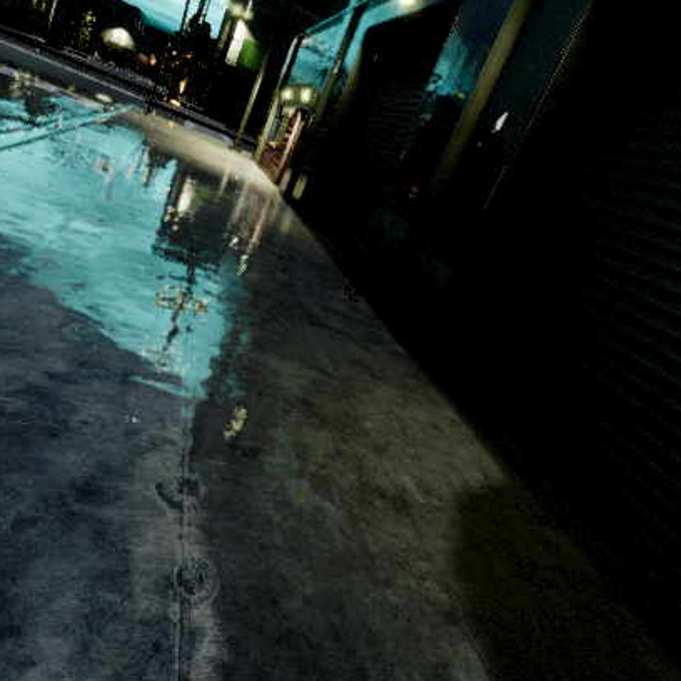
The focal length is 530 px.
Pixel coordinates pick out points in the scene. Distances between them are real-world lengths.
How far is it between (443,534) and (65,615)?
1927 millimetres

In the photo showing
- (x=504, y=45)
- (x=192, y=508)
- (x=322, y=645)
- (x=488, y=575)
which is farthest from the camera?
(x=504, y=45)

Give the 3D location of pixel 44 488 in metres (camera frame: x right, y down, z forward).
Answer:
(-1.18, 0.58, 2.11)

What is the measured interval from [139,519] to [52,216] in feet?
13.2

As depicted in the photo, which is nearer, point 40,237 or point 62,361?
point 62,361

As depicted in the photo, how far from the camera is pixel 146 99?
121 feet

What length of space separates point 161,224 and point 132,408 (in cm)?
417

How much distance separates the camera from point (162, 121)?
21.3 meters

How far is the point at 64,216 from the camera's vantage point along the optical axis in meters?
5.19

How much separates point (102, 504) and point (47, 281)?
2.24 meters

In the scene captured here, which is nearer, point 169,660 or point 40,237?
point 169,660

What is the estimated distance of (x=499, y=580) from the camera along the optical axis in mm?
2866

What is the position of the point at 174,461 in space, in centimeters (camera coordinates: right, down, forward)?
(-81, 58, 259)

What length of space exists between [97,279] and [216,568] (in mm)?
2823

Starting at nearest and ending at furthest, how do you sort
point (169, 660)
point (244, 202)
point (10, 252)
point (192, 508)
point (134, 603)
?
point (169, 660) < point (134, 603) < point (192, 508) < point (10, 252) < point (244, 202)

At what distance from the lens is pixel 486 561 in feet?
9.71

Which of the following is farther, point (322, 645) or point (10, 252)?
point (10, 252)

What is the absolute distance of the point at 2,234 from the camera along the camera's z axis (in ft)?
13.6

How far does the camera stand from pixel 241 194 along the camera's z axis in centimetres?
1136

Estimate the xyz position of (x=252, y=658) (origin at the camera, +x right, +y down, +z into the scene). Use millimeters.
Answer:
(-302, 1065, 1875)

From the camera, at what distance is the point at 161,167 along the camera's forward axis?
33.8 ft

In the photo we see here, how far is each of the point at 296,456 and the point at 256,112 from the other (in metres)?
49.9

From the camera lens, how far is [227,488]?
2.59 meters
